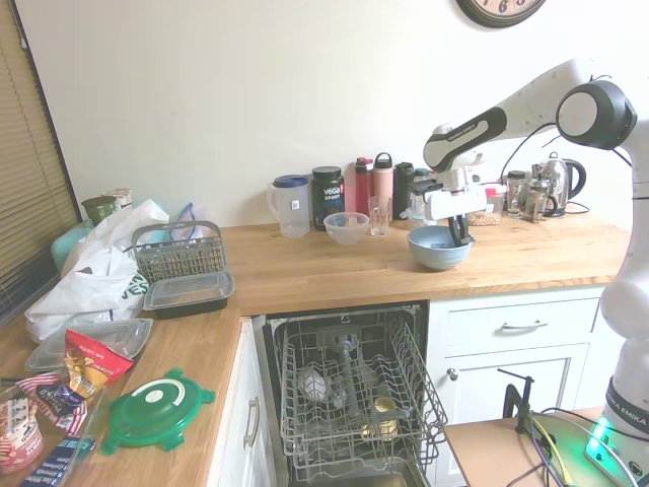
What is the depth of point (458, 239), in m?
1.157
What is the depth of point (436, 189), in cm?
113.1
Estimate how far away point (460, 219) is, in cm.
116.2
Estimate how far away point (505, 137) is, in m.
0.869
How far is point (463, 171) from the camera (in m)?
1.115
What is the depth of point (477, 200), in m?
1.164
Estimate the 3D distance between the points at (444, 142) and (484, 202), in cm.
29.3
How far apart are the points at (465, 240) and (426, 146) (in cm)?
31.7
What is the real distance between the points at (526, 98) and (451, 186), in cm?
34.0
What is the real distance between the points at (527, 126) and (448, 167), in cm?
21.5
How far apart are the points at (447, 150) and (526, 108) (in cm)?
20.2
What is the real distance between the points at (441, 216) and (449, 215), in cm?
2.8
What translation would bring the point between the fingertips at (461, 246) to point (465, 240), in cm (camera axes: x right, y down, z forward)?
0.9, -1.5, -0.9
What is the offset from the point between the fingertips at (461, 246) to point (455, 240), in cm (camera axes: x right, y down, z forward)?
-1.9, -1.5, -0.3
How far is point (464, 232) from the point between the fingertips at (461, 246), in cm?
4.0
